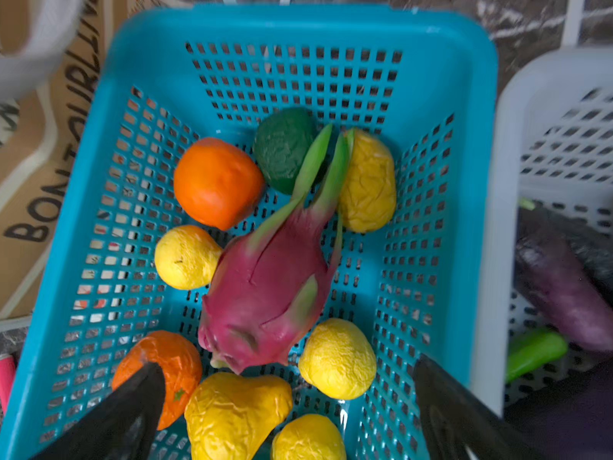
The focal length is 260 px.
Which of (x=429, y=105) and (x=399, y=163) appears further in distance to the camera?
(x=399, y=163)

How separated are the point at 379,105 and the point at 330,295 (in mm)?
158

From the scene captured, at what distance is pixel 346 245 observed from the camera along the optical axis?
0.808ft

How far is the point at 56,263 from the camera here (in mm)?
163

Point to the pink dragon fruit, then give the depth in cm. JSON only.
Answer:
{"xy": [267, 286], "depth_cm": 16.3}

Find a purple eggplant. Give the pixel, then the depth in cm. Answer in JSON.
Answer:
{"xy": [566, 294], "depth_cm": 18.9}

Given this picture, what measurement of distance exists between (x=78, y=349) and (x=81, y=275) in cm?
5.1

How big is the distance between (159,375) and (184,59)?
221 mm

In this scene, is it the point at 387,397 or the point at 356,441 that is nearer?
the point at 387,397

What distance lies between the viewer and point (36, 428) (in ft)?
0.514

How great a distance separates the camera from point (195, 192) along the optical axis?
197 mm

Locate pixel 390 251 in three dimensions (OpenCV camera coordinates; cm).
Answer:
(6.9, 1.6, 21.8)

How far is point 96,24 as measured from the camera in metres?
0.189

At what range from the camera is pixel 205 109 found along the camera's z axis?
0.250m

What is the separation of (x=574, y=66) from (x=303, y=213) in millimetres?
166

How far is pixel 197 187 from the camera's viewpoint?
0.195 m

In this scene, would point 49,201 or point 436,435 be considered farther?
point 49,201

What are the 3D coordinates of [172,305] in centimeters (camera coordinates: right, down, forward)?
(-13.6, 7.2, 25.3)

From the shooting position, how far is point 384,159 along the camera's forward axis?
0.207 m
